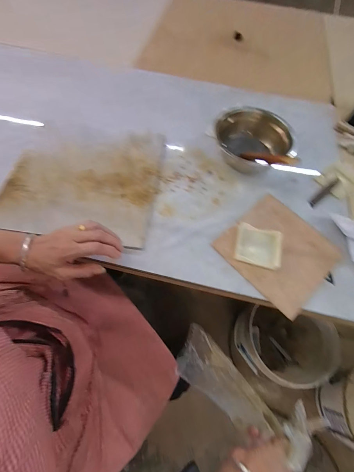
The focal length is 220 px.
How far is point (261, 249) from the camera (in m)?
0.408
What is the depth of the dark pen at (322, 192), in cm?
48.5
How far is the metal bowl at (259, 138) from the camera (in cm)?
51.1
